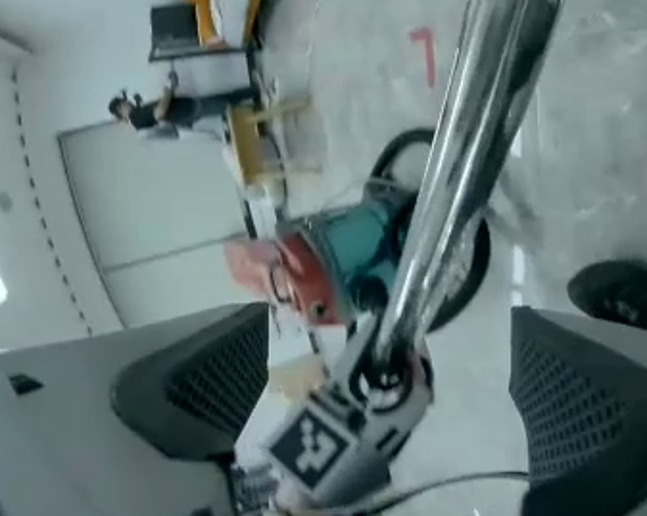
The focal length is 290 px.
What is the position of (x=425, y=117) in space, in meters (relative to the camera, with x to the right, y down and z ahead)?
(0.262, -0.358, 0.659)

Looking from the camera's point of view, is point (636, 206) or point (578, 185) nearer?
point (636, 206)

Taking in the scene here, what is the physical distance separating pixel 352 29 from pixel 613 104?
89.3cm

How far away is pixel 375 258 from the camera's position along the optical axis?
2.398 feet

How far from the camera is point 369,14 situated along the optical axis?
68.4 centimetres

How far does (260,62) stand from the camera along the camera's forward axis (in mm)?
2461

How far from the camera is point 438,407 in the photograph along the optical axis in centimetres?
125.0

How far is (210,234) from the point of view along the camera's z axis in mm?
3872

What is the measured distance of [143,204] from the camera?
345.8cm

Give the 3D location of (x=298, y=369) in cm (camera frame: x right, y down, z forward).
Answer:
(-41.8, 178.0, 480.8)

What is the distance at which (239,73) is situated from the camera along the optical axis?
288.4 cm

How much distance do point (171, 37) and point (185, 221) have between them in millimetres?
2215

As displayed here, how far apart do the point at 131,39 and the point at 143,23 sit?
208mm

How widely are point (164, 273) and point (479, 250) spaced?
4.16 meters

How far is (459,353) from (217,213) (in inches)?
138.10

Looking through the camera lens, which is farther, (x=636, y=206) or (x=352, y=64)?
(x=352, y=64)

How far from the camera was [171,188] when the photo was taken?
348.4cm

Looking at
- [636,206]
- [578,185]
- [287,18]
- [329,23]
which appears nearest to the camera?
[636,206]

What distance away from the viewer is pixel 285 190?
306.4 cm

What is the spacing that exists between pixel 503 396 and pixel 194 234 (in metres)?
3.81

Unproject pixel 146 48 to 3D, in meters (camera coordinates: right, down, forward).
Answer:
(-2.052, -2.075, 2.450)

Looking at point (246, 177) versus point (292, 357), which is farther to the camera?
point (292, 357)

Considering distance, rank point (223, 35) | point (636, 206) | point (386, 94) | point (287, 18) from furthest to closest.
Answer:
1. point (223, 35)
2. point (287, 18)
3. point (386, 94)
4. point (636, 206)
